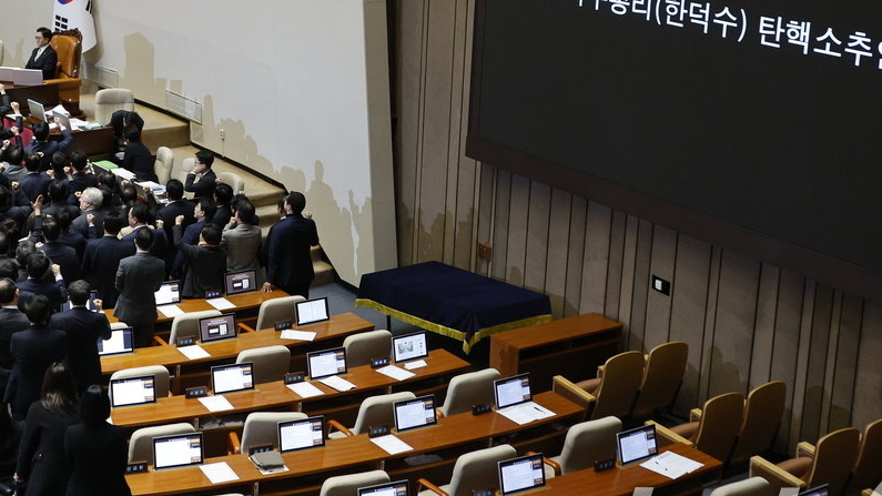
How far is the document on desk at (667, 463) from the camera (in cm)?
784.0
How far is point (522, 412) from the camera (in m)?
8.55
